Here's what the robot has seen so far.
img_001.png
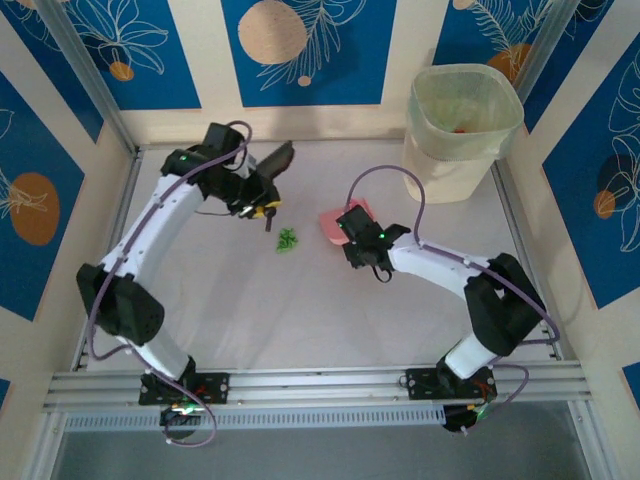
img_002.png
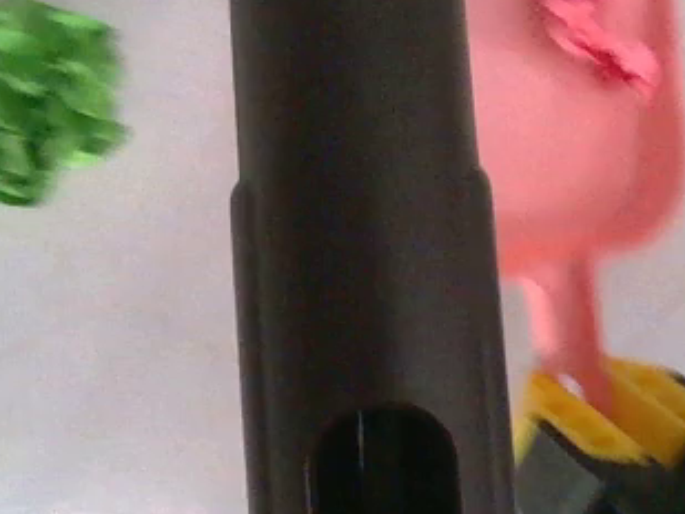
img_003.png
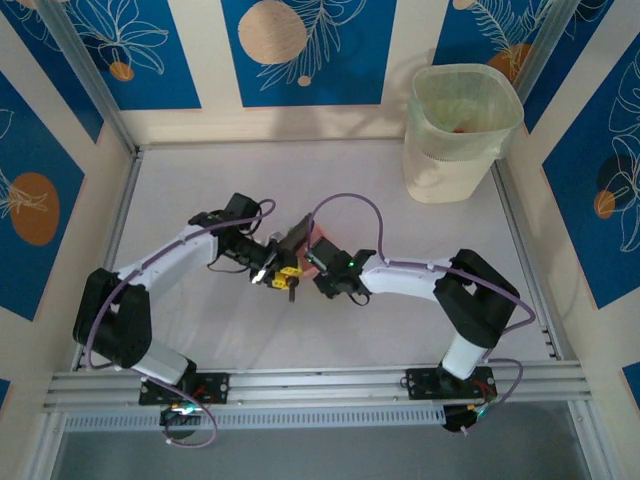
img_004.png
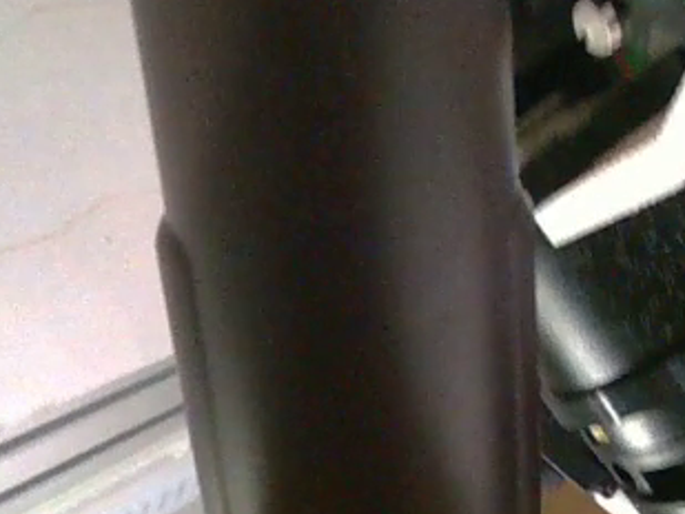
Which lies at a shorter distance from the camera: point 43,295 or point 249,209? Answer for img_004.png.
Point 249,209, it seems.
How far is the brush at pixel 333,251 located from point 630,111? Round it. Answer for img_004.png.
Close to 3 inches.
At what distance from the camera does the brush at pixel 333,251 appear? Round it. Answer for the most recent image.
Roughly 2 inches.
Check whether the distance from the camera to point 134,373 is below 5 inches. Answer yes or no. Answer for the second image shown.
no
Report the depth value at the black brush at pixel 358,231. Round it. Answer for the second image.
Approximately 3 inches.
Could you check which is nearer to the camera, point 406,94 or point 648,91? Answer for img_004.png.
Point 406,94, by the look of it.
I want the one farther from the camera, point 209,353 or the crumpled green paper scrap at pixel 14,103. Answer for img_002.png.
That would be point 209,353.
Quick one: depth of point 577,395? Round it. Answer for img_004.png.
About 6 inches.
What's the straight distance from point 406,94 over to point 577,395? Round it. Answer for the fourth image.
Roughly 4 inches.
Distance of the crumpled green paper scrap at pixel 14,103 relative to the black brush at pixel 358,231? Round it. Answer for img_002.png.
That's roughly 8 inches.
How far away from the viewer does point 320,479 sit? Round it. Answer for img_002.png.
3 inches or so.
